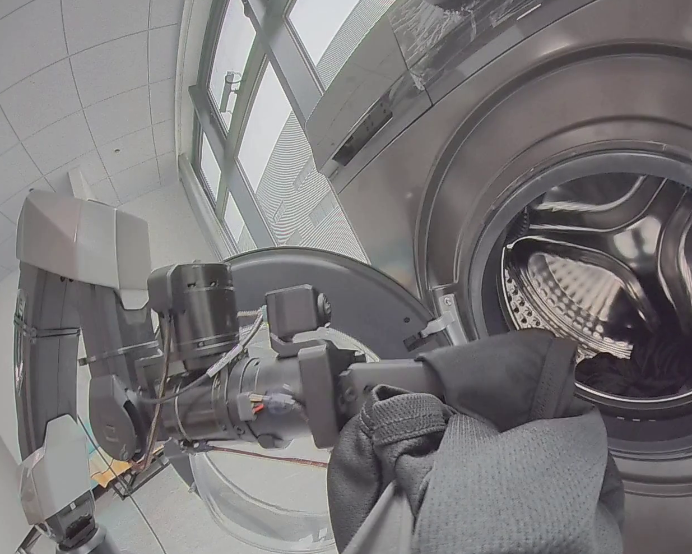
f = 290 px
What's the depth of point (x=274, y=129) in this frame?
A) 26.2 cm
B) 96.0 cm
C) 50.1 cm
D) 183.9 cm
D) 183.9 cm
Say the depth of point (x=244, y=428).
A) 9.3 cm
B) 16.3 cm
B) 16.3 cm
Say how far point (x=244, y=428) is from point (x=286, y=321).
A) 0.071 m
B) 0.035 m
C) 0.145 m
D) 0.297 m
A) 0.071 m
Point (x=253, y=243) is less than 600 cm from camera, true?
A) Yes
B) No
A) Yes
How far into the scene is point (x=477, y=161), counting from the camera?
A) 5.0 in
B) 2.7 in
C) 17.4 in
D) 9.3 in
D) 9.3 in
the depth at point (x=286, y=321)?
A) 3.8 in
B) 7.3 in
B) 7.3 in
